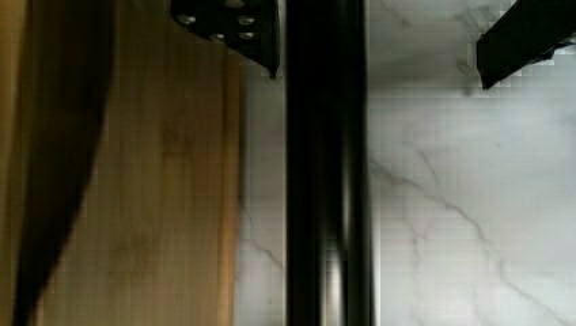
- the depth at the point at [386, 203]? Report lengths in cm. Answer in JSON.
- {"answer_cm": 18.8}
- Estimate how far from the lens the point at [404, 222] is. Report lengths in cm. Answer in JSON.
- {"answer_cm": 18.5}
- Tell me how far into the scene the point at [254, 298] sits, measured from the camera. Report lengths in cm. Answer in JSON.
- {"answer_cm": 19.2}
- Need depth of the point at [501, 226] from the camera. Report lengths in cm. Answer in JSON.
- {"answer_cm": 17.8}
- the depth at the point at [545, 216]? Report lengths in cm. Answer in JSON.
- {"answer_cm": 17.5}
